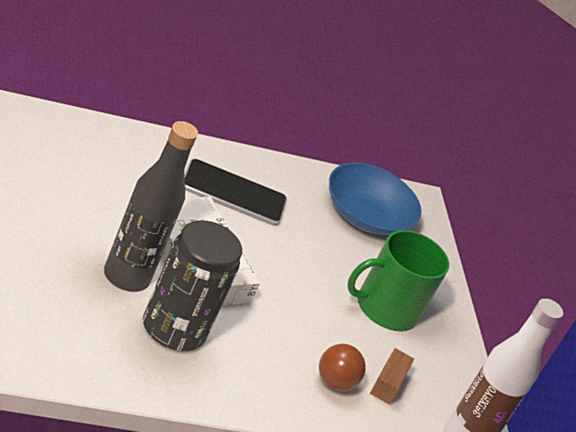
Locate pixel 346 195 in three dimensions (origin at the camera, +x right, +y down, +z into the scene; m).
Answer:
(0.081, -0.028, 2.115)

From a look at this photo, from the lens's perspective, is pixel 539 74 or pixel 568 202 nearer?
pixel 568 202

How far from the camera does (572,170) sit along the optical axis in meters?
3.729

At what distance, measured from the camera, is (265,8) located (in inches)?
149.10

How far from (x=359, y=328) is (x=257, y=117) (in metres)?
1.550

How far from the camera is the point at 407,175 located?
3454 mm

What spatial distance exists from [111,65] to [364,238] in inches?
56.67

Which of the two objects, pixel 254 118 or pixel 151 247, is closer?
pixel 151 247

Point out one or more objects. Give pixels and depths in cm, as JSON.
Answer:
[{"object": "bottle", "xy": [506, 375], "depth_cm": 172.8}, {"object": "block", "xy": [391, 376], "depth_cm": 182.7}]

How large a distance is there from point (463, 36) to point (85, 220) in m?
2.327

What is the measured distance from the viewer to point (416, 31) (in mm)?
3972

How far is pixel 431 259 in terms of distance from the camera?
6.416 feet

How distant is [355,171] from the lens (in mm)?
2129

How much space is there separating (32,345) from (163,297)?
0.157 metres

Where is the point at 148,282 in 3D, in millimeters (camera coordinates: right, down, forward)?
(-169, 80, 1824)

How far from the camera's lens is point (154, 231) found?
176.0cm

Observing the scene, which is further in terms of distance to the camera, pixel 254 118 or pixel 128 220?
pixel 254 118

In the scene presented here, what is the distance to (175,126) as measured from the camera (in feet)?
5.584
